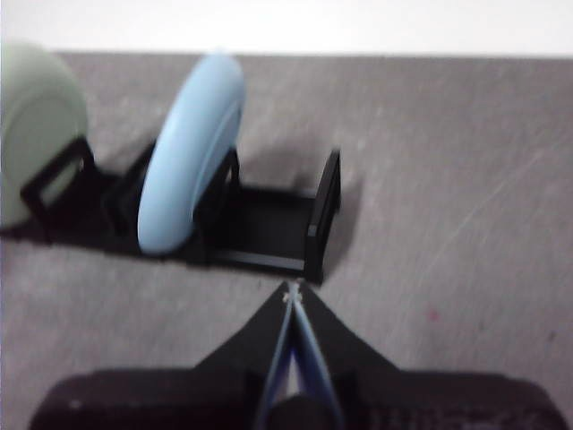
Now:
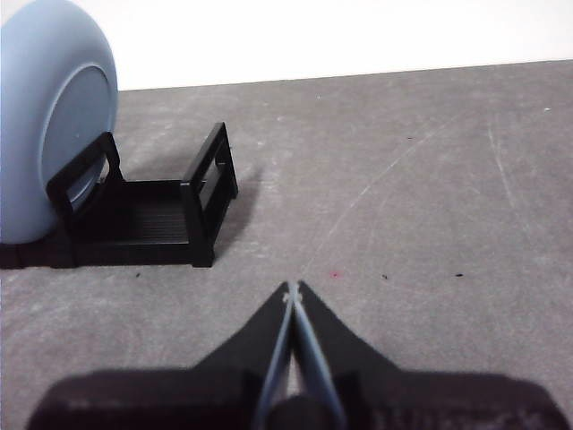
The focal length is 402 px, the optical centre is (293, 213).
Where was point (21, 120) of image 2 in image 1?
[187, 171]
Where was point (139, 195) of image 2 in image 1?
[253, 199]
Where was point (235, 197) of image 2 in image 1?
[338, 211]
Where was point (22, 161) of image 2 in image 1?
[183, 200]
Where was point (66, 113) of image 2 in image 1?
[214, 150]
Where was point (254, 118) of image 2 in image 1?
[354, 109]
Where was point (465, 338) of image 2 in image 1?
hidden
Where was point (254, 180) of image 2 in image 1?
[356, 191]
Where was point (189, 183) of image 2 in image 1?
[315, 225]
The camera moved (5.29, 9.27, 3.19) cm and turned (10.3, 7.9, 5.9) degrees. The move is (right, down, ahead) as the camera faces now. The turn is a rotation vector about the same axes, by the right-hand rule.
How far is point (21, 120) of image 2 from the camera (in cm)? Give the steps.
Match in image 1: (187, 171)
Lens distortion: small
Corrected for the turn = (187, 171) rotated by (-10.3, -7.9, -5.9) degrees = (125, 258)
Shift in y = 258 - 120 = 138 px
Pixels from centre = 258 - 213 = 45 px
Depth = (focal length × move down - pixels from centre × move ahead) / shift = (402 × 9.27 - 45 × 3.19) / 138 = (3726.54 - 143.55) / 138 = 3582.99 / 138 = 26.0 cm
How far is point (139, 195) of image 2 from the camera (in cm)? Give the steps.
Match in image 1: (253, 199)
Lens distortion: small
Corrected for the turn = (253, 199) rotated by (-10.3, -7.9, -5.9) degrees = (198, 280)
Shift in y = 280 - 195 = 85 px
Pixels from centre = 280 - 213 = 67 px
Depth = (focal length × move down - pixels from centre × move ahead) / shift = (402 × 9.27 - 67 × 3.19) / 85 = (3726.54 - 213.73) / 85 = 3512.81 / 85 = 41.3 cm
